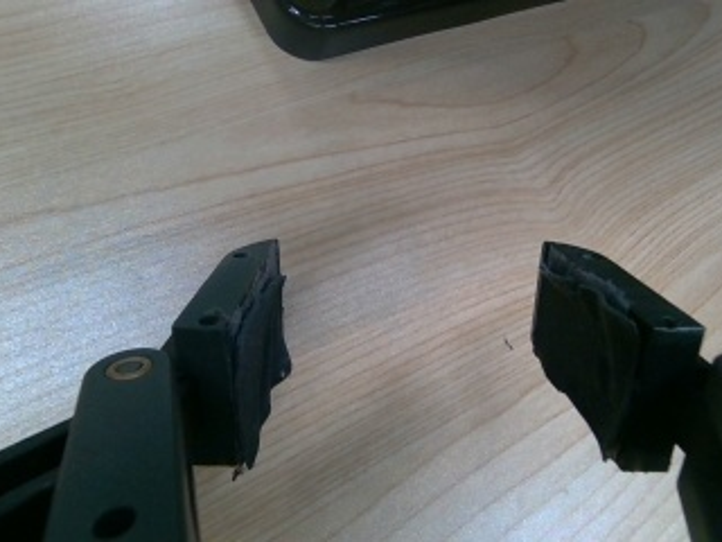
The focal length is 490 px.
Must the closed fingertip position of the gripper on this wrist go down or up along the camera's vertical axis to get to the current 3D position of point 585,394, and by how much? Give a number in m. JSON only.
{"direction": "down", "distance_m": 0.019}

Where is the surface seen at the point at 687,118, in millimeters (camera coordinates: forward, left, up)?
(194, -130, 61)

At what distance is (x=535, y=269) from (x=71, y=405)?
127mm

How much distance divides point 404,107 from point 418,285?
0.186 feet

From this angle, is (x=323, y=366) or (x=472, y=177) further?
(x=472, y=177)

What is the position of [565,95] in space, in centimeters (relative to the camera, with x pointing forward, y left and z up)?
(17.5, -7.3, 6.3)

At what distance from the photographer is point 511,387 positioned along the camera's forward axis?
13.6 cm

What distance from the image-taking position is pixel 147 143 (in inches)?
4.81

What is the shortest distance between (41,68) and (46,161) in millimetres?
25

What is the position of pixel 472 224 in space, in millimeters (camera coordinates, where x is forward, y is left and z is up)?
(147, -33, 14)

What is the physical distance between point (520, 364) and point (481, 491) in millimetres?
36

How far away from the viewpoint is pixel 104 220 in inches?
4.48

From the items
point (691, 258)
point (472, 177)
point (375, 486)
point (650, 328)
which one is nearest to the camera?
point (650, 328)

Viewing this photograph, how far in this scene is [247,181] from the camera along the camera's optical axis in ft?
0.419

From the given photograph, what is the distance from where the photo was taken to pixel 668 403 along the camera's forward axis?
7.0 cm

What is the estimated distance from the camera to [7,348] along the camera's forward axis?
101mm

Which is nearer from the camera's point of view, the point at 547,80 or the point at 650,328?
the point at 650,328

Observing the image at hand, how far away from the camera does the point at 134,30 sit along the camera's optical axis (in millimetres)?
129

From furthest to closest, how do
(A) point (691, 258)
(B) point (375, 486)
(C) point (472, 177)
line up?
(A) point (691, 258) > (C) point (472, 177) > (B) point (375, 486)

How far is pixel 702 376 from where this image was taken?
0.223 feet

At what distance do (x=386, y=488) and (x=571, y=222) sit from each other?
102 mm

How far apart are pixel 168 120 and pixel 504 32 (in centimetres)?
12.1

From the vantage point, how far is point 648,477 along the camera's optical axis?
14.1 cm

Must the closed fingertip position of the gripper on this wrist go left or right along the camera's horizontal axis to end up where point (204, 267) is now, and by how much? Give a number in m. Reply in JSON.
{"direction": "left", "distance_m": 0.048}

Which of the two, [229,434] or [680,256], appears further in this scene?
[680,256]

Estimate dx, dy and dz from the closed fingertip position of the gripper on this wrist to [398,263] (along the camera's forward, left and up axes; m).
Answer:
(0.024, 0.000, 0.004)

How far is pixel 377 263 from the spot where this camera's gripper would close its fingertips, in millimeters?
23
